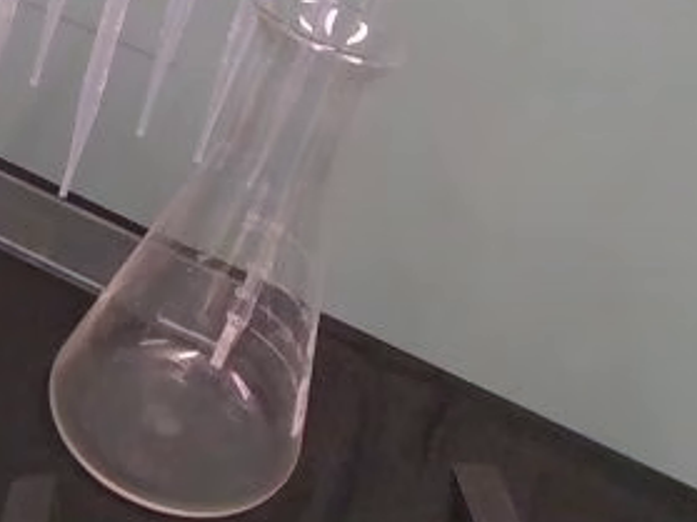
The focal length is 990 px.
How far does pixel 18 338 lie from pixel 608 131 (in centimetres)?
41.6

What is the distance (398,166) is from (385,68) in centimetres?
40.9

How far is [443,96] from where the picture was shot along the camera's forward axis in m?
0.641

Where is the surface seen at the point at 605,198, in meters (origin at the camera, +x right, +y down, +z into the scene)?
(0.159, -0.041, 0.648)

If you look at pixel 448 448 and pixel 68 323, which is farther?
pixel 448 448

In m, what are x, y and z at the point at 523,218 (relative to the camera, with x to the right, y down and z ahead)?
(0.111, -0.029, 0.664)

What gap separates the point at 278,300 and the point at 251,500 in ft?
0.224

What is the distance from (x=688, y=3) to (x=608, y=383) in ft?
0.841

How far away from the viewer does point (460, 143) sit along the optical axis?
65.2cm

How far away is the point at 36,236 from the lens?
14.99 inches

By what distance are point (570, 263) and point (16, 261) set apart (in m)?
0.406

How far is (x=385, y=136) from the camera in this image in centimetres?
66.1

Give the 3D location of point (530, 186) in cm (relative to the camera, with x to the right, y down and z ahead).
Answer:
(11.5, -4.9, 65.5)

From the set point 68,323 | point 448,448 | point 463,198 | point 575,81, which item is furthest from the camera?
point 463,198

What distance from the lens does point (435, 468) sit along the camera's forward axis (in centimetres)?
37.7

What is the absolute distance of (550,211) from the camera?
65.9cm

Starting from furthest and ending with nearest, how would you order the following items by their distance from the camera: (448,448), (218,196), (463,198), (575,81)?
(463,198)
(575,81)
(448,448)
(218,196)

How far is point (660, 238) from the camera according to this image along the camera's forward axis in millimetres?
652

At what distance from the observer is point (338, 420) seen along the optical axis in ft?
1.231

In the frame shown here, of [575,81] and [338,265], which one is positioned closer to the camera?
[575,81]

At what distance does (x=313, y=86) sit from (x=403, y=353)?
19.5 cm

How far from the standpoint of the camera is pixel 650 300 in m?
0.671

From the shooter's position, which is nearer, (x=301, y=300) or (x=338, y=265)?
(x=301, y=300)
